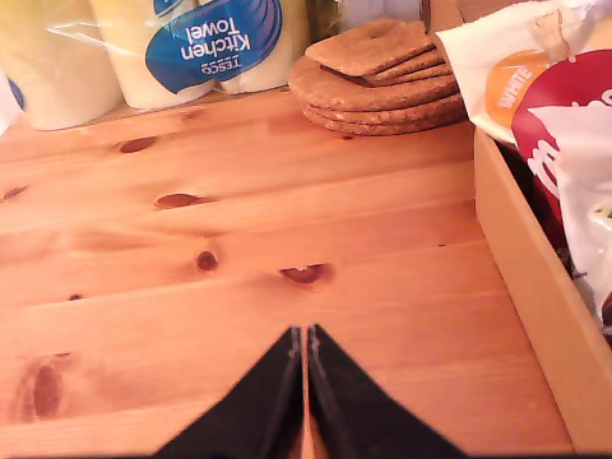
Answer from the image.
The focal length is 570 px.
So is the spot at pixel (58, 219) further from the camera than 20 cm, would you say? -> Yes.
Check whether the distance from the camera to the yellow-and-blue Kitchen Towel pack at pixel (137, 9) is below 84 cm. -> Yes.
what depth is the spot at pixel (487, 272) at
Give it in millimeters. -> 317 mm.
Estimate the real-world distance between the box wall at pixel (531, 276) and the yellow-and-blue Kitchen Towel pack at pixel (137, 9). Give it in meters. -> 0.447 m.
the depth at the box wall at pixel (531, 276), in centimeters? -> 25.1 cm.
